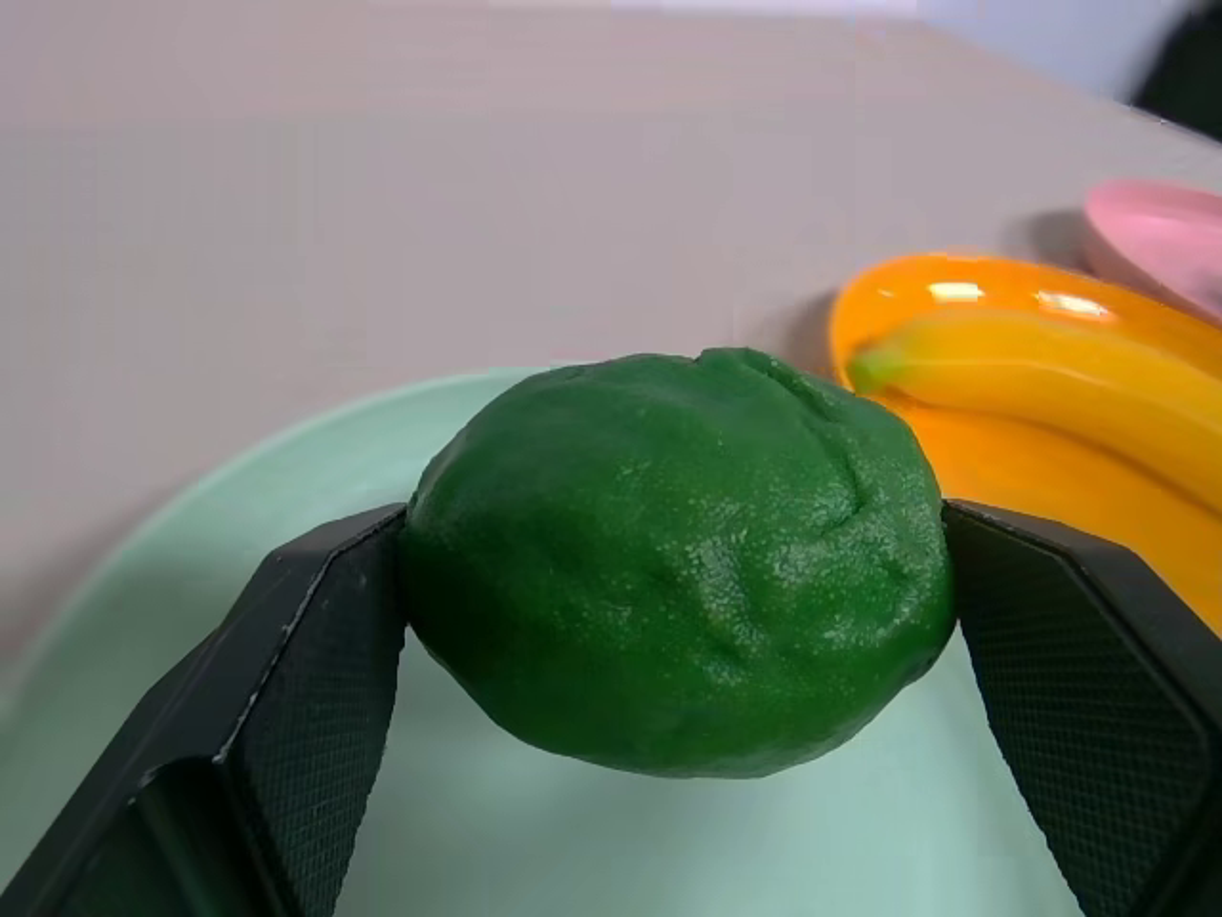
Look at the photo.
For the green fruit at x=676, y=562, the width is 6.4 cm.
